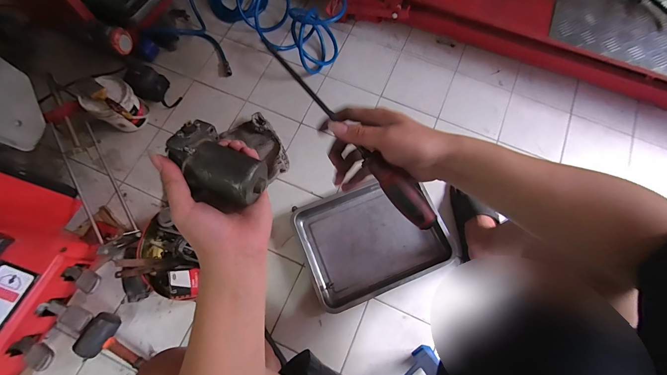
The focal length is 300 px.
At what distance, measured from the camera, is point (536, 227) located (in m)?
0.331

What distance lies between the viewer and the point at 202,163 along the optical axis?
297 mm

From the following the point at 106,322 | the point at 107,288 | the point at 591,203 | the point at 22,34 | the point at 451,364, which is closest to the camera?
the point at 591,203

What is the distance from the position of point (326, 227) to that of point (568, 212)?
0.614m

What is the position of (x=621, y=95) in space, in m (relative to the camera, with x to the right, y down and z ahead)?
(0.938, -0.301, 0.987)

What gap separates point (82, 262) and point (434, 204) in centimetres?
92.8

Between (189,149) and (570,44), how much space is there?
1062mm

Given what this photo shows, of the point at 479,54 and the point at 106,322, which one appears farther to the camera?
the point at 479,54

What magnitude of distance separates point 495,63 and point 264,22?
32.58 inches

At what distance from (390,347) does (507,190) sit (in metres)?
0.603

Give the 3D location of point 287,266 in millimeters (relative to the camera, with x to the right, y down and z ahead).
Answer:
(-126, 216, 822)

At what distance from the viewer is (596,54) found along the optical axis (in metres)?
0.849

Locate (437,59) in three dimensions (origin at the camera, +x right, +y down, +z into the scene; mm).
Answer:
(355, -437, 1036)

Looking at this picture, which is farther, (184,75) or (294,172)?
(184,75)

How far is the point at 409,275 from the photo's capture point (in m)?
0.815

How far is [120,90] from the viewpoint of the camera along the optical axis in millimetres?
866

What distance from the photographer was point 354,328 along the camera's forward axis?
780 millimetres

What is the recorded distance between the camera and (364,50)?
1066mm

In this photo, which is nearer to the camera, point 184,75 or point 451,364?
point 451,364

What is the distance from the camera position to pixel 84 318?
0.741 metres

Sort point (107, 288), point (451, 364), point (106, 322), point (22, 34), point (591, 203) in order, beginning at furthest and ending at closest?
point (22, 34)
point (107, 288)
point (106, 322)
point (451, 364)
point (591, 203)

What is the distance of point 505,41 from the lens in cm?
100.3

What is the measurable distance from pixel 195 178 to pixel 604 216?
39.9 cm
